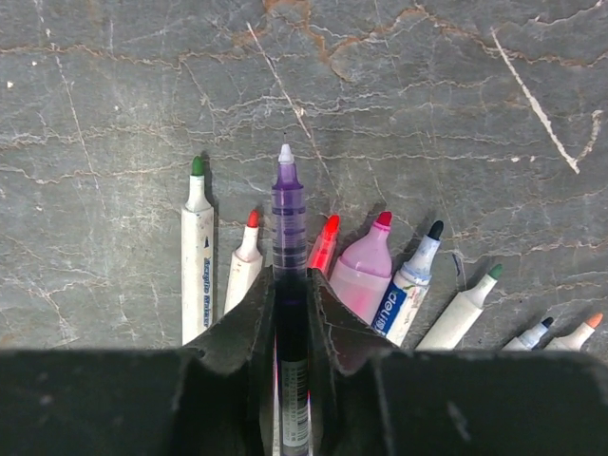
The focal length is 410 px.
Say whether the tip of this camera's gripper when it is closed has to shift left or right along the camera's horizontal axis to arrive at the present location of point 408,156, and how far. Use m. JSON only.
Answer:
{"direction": "right", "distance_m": 0.046}

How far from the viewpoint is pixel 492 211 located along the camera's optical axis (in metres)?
0.173

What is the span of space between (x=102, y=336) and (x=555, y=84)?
217 millimetres

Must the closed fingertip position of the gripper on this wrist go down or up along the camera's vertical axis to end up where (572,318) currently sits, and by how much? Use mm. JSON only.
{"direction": "down", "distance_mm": 25}

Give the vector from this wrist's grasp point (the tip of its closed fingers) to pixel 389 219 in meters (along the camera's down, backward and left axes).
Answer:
(-0.020, -0.016, -0.038)

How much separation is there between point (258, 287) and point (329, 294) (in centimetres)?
2.1

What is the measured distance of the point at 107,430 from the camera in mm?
30

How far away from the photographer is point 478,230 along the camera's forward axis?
6.92 inches

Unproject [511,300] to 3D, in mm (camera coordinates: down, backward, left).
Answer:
(33, -188, -94)

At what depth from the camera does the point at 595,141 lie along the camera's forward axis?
0.166 metres

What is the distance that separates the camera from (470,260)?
0.180 m

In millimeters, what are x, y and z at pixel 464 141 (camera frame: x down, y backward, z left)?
(-34, -163, -63)

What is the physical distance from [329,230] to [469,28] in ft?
0.299

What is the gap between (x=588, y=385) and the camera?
3.3 cm

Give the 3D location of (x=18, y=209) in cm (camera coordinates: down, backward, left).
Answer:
(-0.8, -16.4, 11.6)

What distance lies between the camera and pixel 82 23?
14.4 cm

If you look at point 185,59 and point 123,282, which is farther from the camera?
point 123,282

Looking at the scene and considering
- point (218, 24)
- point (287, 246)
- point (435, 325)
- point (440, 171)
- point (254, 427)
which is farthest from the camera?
point (435, 325)

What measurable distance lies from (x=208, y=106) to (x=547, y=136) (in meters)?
0.134

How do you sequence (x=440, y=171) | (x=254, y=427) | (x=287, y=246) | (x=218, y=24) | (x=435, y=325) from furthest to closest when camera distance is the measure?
(x=435, y=325), (x=440, y=171), (x=218, y=24), (x=287, y=246), (x=254, y=427)

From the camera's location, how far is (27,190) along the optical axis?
162 mm

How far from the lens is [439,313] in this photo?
188mm

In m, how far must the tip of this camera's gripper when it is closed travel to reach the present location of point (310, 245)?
0.028

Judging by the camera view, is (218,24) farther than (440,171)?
No

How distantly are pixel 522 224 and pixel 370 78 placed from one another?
0.296 feet

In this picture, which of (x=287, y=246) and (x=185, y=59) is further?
(x=185, y=59)

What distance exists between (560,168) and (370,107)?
0.273 feet
